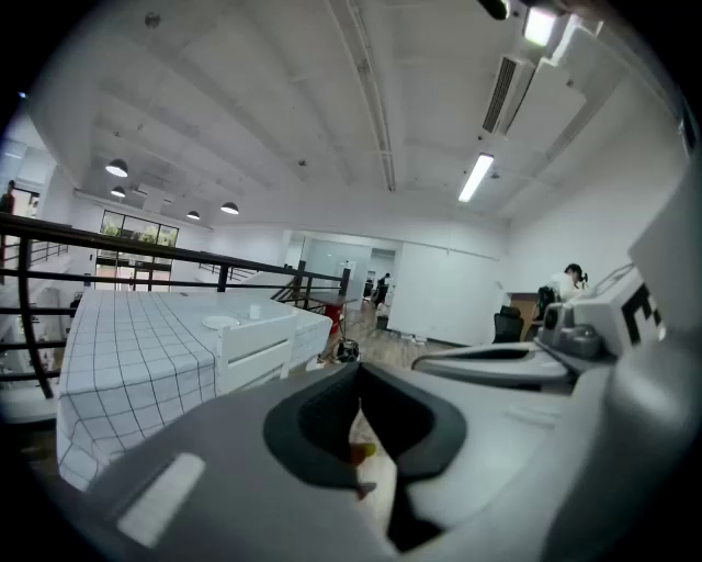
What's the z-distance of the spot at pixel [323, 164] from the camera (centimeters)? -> approximately 332.2 centimeters
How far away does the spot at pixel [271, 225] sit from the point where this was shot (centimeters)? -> approximately 433.1 centimeters
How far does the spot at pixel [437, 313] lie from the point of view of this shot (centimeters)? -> approximately 346.8 centimeters
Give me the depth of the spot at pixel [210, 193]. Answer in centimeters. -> approximately 396.9 centimeters
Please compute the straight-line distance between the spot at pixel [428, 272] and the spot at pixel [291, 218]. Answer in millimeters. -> approximately 3789 millimeters
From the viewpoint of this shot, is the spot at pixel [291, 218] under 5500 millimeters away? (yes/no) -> yes
